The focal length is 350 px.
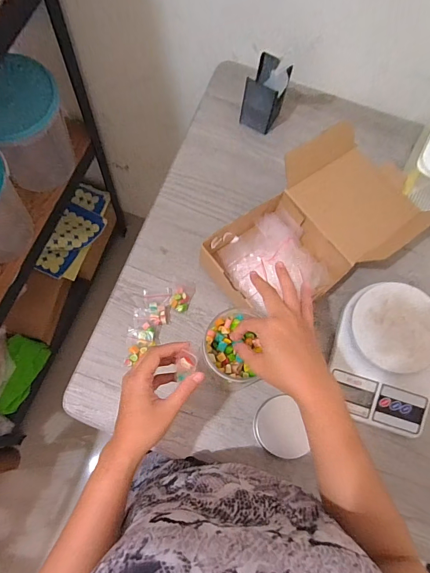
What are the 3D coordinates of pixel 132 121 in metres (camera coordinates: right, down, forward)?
(-0.225, -0.410, 1.008)

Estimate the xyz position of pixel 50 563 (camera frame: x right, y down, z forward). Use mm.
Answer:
(-161, 270, 279)

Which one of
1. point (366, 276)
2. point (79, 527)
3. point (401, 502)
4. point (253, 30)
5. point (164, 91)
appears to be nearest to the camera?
point (79, 527)

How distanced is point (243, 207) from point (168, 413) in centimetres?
40.2

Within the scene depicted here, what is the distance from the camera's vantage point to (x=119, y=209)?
1290 mm

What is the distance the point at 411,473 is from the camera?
489 mm

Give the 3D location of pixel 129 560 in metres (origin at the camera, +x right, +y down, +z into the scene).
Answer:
(-0.059, 0.190, 0.201)

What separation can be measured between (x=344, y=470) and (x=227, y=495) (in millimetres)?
119

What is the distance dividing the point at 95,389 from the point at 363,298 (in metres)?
0.42

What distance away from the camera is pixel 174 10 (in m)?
0.74

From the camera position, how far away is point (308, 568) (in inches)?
8.44

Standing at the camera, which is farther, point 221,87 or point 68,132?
point 68,132

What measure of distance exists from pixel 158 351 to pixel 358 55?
629 millimetres

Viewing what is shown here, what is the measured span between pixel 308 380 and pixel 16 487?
4.190ft

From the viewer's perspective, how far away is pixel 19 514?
1.08 meters

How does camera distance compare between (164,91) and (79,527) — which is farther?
(164,91)

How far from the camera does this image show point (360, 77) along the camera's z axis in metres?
0.71

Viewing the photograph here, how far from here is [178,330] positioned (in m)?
0.54

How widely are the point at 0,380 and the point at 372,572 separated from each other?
1.11 m

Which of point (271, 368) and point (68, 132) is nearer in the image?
point (271, 368)

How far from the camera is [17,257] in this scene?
0.89m

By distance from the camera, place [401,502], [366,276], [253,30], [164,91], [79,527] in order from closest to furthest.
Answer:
[79,527], [401,502], [366,276], [253,30], [164,91]

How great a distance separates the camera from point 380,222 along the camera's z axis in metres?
0.57
